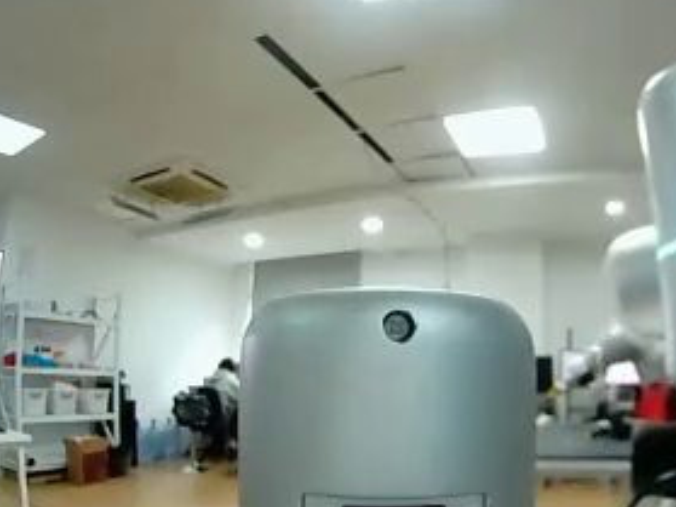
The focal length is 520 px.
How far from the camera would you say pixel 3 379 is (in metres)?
3.793

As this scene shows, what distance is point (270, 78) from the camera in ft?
9.282

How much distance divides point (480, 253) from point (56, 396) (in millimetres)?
4284

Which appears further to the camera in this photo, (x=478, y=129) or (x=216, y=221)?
(x=216, y=221)

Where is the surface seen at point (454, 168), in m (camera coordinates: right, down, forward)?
(0.911, -0.694, 4.004)

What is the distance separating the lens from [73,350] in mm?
4479

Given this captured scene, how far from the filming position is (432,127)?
11.037 ft

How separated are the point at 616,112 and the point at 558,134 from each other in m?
0.474

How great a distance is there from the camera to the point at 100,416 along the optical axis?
13.988 ft

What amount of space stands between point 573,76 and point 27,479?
4931 millimetres

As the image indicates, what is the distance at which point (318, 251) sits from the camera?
5.800 meters

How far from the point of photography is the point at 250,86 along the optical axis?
2.906 metres

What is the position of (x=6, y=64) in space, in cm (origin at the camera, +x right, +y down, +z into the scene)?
(-192.8, -116.8, 238.4)

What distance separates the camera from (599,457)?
1.341 m

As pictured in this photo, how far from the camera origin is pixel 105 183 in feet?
13.722

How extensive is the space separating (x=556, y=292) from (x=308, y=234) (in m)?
2.540

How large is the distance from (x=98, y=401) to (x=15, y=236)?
1758 millimetres

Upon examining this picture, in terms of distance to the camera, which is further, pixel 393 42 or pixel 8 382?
pixel 8 382

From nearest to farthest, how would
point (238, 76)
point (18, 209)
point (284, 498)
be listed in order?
1. point (284, 498)
2. point (238, 76)
3. point (18, 209)

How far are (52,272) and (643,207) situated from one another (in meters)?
5.560

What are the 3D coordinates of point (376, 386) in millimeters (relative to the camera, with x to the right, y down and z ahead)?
(5, 19, 72)

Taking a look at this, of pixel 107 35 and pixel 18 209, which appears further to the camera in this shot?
pixel 18 209

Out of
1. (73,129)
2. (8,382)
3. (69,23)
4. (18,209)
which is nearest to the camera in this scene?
(69,23)
